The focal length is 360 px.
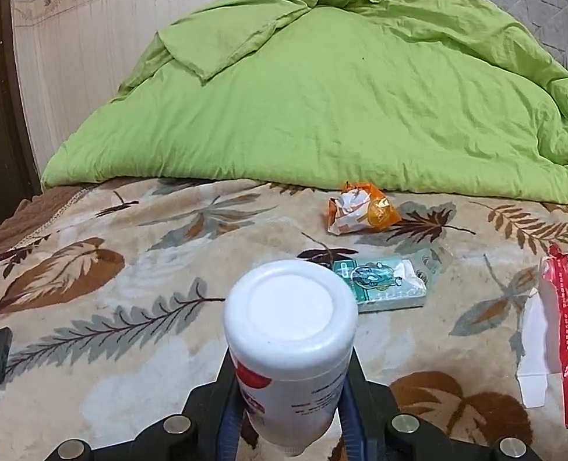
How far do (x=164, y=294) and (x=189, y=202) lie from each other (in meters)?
0.201

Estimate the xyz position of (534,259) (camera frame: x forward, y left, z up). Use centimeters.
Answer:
(33.6, -28.5, -2.6)

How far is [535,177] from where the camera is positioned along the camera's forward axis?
0.476 m

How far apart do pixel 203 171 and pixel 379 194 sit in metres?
0.274

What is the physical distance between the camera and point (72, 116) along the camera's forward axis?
94.3cm

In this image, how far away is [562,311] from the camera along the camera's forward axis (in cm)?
12.8

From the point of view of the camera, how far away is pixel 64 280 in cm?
32.8

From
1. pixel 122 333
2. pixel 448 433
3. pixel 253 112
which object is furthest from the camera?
pixel 253 112

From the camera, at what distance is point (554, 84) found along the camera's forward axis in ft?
1.827

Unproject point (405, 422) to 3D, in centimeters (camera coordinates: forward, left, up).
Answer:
(7.3, -2.9, -4.5)

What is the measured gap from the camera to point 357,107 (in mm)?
553

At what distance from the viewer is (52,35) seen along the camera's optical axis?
0.810m

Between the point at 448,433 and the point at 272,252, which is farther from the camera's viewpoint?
the point at 272,252

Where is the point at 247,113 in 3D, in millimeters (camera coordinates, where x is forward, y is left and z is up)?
(542, 57, 185)

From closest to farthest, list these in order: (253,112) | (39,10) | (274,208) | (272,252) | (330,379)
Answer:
(330,379)
(272,252)
(274,208)
(253,112)
(39,10)

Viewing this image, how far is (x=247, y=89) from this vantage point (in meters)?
0.553

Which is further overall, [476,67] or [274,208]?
[476,67]

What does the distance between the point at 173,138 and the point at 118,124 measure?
128 millimetres

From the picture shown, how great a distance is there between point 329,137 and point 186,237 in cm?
26.4

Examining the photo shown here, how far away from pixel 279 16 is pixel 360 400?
67.8 centimetres

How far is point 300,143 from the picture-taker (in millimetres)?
527

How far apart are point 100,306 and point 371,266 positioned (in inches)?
9.88

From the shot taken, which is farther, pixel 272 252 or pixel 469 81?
pixel 469 81
